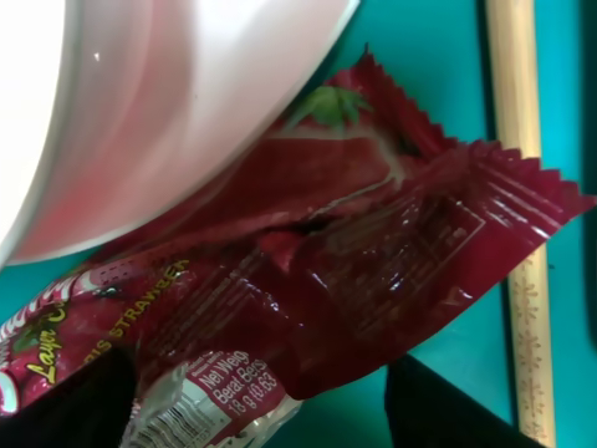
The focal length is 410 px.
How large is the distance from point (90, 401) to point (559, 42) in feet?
0.351

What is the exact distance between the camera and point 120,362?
83 mm

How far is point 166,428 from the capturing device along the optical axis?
87mm

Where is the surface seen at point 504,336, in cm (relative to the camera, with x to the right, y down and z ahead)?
(4.8, 2.6, 9.9)

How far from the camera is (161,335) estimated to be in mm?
85

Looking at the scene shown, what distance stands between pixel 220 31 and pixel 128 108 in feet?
0.079

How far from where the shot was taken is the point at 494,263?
7.9 cm

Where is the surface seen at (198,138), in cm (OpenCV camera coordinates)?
(-1.9, -1.6, 7.5)

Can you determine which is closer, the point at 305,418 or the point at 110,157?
the point at 110,157

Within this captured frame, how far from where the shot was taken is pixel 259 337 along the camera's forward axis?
85 mm

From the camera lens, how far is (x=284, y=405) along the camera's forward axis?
90mm

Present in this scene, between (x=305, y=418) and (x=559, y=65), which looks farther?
(x=305, y=418)

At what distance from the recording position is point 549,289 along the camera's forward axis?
94 millimetres

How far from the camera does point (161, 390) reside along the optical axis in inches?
3.43

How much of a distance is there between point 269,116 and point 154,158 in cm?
2.6

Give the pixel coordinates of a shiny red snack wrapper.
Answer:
(335, 249)

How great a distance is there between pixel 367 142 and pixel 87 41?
59 mm

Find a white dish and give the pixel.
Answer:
[49, 125]
